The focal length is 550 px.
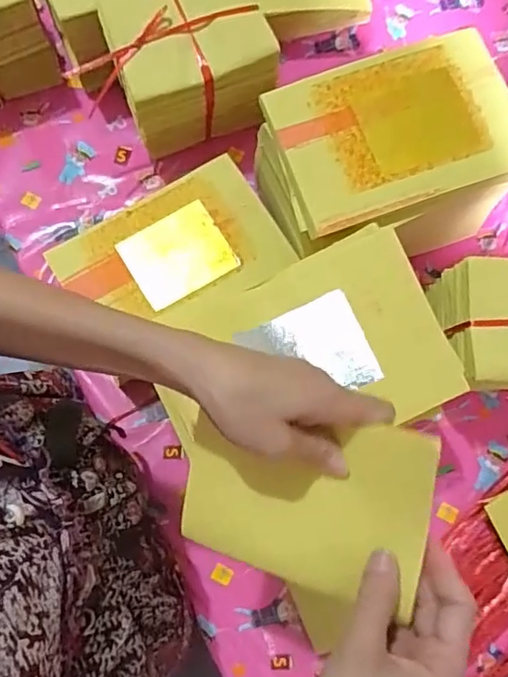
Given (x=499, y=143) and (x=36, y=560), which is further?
(x=499, y=143)

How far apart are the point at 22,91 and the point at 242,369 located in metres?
0.58

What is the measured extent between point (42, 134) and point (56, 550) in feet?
1.87

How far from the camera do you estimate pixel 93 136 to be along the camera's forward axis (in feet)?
2.32

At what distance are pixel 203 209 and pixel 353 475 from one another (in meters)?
0.38

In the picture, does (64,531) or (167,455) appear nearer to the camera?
(64,531)

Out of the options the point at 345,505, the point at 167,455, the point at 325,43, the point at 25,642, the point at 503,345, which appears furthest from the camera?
the point at 325,43

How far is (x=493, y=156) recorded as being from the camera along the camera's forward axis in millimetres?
549

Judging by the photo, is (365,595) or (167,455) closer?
(365,595)

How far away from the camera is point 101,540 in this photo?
1.301 ft

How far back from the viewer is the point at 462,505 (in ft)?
2.01

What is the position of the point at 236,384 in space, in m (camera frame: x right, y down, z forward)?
(-0.010, 0.026, 0.307)

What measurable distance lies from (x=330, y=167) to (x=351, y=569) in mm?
367

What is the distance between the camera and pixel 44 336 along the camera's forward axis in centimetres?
32.1

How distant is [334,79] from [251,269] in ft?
0.65

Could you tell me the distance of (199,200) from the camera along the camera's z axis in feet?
2.03

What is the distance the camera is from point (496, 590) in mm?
582

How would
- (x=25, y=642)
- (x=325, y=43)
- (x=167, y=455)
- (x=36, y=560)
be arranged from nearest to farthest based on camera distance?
(x=25, y=642), (x=36, y=560), (x=167, y=455), (x=325, y=43)

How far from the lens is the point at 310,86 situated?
1.818ft

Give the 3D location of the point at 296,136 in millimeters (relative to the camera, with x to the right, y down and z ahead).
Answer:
(40, -192, 546)

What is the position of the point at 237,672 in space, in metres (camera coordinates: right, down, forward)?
(-0.017, 0.349, 0.557)

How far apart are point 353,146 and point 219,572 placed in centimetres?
45.3

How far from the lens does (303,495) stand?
0.35m
